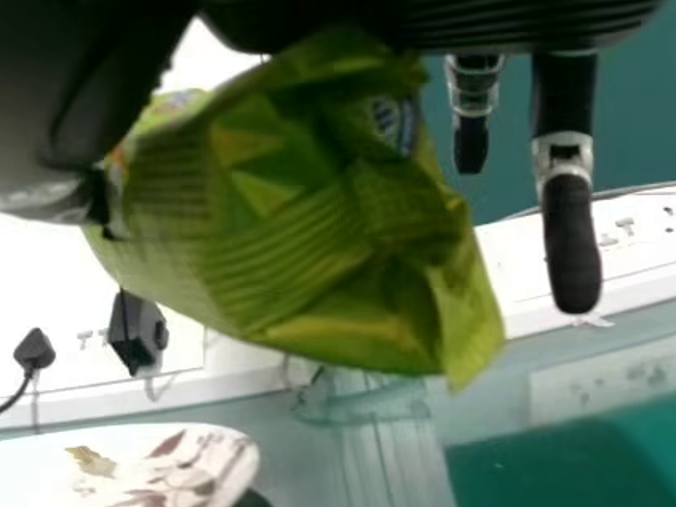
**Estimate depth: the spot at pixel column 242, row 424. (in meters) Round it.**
0.44m

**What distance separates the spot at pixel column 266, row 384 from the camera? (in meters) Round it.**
0.49m

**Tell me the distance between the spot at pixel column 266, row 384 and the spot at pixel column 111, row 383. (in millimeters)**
141mm

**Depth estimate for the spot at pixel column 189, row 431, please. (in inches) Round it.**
13in

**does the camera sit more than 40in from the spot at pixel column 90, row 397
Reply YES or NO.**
NO

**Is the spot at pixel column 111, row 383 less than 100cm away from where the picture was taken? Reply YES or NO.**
YES

